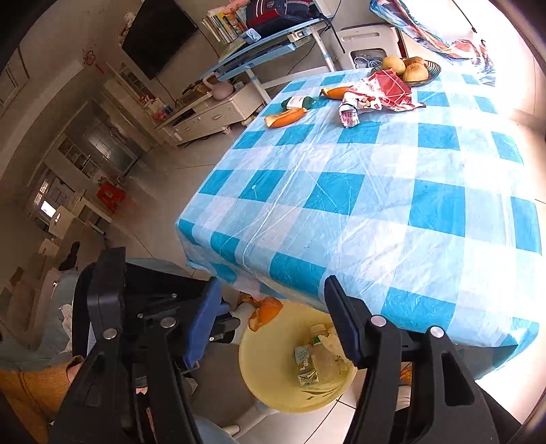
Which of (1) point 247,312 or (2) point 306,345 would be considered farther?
(1) point 247,312

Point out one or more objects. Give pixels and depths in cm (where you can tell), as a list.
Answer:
- small green-white carton (305,367): 39.3 cm
- crumpled red-white wrapper (379,94)
- clear plastic bottle (322,352)

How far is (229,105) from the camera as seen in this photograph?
1.327m

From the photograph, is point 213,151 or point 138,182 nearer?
point 213,151

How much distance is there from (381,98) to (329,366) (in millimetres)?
516

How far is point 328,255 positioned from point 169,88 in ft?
9.143

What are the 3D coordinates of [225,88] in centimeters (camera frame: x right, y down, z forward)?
(-35.5, -104.5, 128.2)

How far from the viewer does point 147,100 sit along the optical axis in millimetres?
2130

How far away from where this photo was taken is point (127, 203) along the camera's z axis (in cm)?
255.2

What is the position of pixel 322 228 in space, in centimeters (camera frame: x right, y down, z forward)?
(4.7, -0.1, 19.4)

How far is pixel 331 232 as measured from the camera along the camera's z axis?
18.6cm

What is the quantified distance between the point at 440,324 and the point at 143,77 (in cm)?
324.9

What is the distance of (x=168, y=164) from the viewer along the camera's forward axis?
2225mm

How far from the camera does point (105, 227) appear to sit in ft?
9.049

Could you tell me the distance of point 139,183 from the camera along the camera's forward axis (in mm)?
2700

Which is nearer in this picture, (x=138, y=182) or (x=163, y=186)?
(x=163, y=186)

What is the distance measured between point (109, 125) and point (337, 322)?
18.615 ft

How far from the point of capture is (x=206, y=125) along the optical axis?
169.5cm
